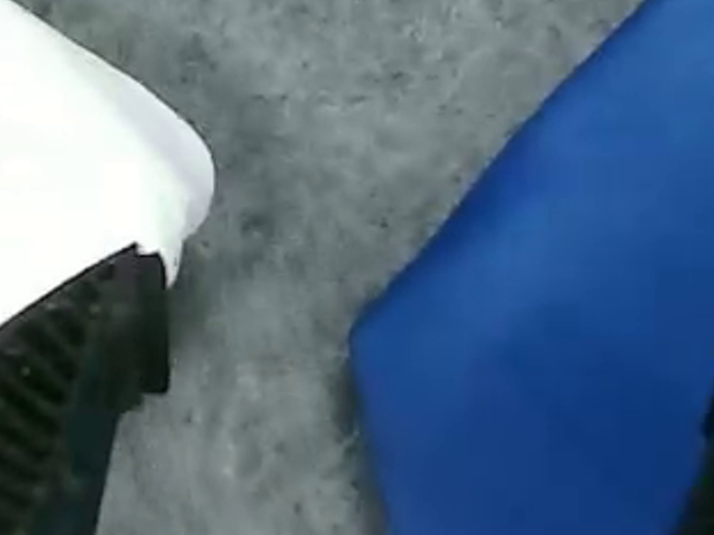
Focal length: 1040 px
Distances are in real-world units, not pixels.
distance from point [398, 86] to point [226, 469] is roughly 88 mm
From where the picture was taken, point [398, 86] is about 223 mm away.
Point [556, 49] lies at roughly 235 mm from the camera.
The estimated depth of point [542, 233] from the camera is 211 mm.
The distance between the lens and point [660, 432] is 216 mm.
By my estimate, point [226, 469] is 220 mm from the camera.
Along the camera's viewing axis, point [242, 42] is 211 mm out.
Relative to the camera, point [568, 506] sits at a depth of 211 mm.
